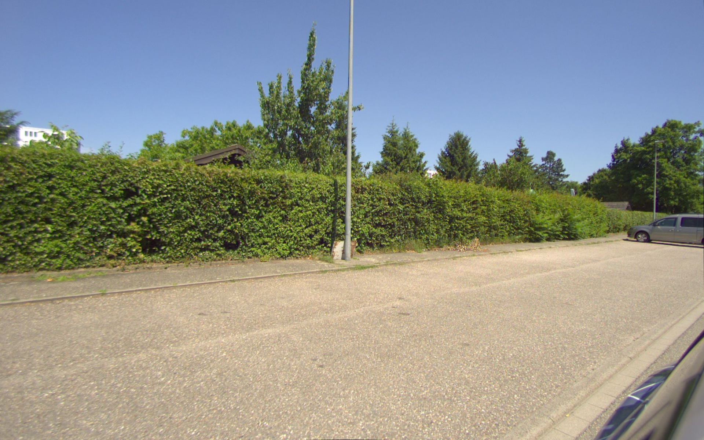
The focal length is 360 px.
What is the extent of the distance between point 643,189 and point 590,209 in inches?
1478

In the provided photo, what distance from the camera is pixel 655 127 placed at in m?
52.1

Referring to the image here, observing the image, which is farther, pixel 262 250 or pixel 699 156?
pixel 699 156

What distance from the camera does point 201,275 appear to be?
682 centimetres

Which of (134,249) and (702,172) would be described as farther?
(702,172)

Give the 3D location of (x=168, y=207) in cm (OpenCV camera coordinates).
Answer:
(-385, -17, 782)

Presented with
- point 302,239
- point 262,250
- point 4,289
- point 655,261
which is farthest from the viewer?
point 655,261

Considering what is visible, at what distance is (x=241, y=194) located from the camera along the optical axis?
844 cm

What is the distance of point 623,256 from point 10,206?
1770cm

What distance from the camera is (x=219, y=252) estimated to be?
824 centimetres

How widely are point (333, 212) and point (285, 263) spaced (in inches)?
88.2

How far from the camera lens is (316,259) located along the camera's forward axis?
9.29 meters

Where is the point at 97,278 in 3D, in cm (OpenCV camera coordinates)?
(-432, 104, 629)

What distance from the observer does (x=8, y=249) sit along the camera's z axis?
19.8ft

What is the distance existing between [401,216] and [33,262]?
9029 millimetres

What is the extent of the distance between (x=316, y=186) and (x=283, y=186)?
94 centimetres

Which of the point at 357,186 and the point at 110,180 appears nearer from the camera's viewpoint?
the point at 110,180

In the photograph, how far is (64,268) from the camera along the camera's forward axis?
649cm

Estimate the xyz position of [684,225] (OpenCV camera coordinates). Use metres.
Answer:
(19.18, 0.52, 20.72)

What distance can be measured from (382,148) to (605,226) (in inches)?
869

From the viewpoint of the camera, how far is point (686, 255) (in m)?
15.1

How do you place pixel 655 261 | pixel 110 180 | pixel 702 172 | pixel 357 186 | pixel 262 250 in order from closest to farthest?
pixel 110 180, pixel 262 250, pixel 357 186, pixel 655 261, pixel 702 172

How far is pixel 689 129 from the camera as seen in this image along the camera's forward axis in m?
49.4
